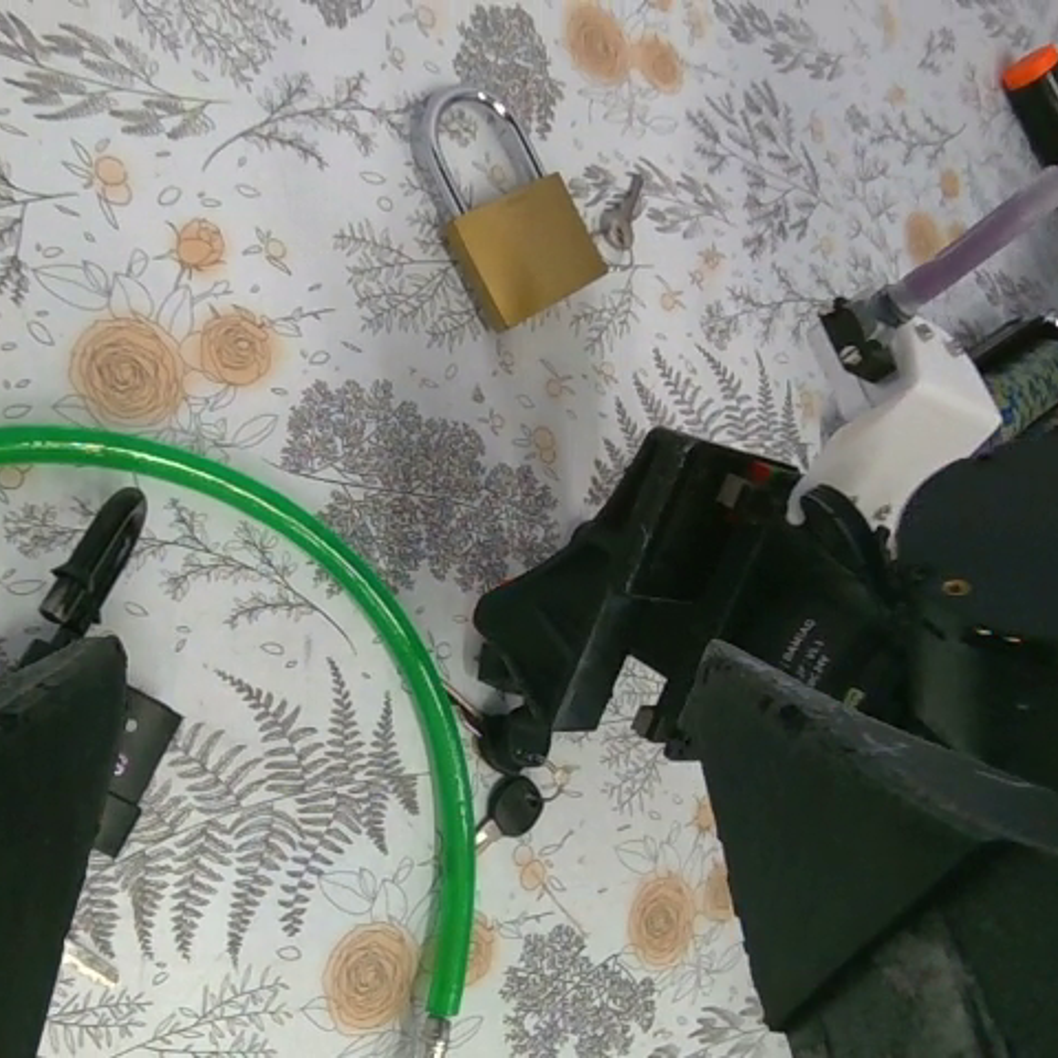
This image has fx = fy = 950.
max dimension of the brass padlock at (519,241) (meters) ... 0.101
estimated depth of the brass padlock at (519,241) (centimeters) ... 39.8
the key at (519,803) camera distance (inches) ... 15.3
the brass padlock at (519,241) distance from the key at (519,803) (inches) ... 9.2
